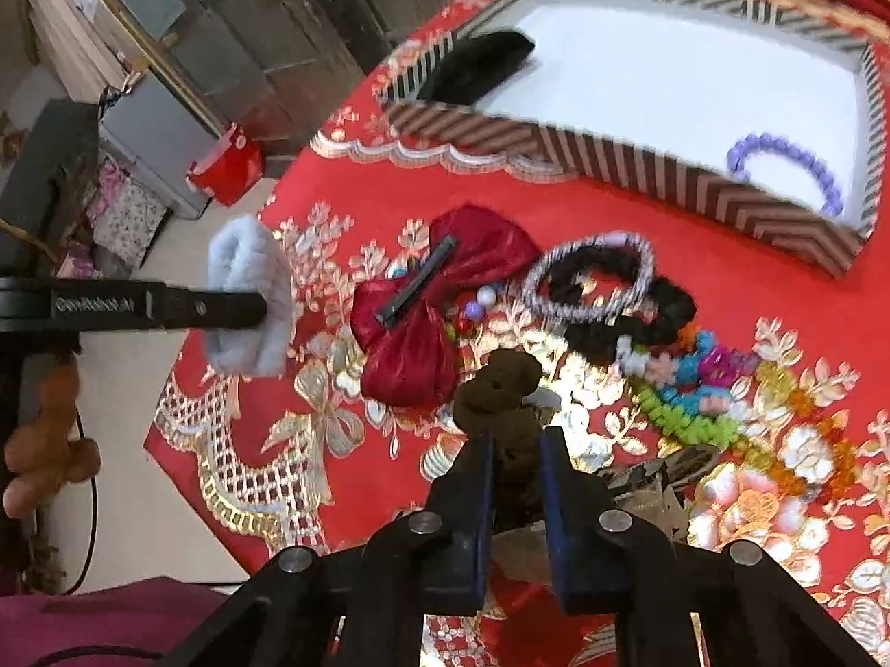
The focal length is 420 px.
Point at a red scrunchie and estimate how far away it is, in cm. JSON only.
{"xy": [410, 367], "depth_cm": 18.1}
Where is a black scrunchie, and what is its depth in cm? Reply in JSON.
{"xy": [593, 338], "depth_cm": 17.6}
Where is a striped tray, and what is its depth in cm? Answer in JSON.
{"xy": [830, 243], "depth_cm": 14.7}
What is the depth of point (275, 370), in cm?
19.8
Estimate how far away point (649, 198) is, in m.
0.212
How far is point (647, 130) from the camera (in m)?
0.229
